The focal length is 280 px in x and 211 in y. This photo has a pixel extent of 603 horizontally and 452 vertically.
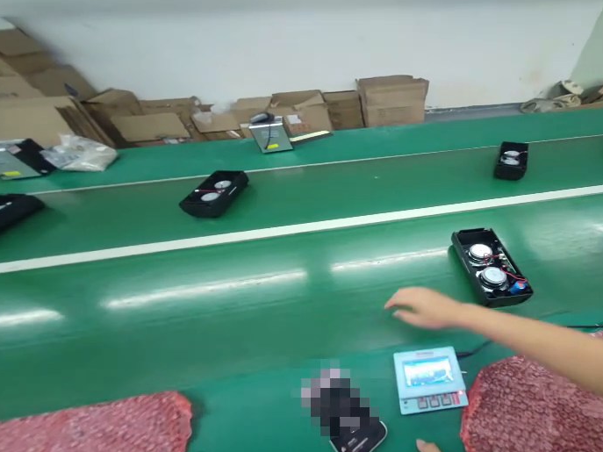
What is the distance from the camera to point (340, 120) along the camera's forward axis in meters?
3.088

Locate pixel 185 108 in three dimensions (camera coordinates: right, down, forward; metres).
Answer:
(-1.109, -1.606, 3.351)

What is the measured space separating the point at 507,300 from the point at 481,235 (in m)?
0.200

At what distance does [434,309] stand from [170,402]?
467mm

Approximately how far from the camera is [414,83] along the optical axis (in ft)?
7.799

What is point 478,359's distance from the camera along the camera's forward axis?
1.387 ft

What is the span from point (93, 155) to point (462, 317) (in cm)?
162.5

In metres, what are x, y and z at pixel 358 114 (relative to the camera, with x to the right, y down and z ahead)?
(0.585, -1.584, 2.885)

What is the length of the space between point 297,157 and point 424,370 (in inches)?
42.58

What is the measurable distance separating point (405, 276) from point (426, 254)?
0.324 ft

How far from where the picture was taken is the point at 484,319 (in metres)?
0.345

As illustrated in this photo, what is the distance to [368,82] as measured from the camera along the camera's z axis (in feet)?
7.944

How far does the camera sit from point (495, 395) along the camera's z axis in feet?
1.275

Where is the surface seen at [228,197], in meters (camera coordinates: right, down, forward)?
(-0.205, -0.118, 0.978)

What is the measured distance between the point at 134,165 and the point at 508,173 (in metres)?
1.540

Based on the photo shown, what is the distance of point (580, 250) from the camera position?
1.701 ft

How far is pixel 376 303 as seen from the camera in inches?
23.97

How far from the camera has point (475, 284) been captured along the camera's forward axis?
1.656 ft
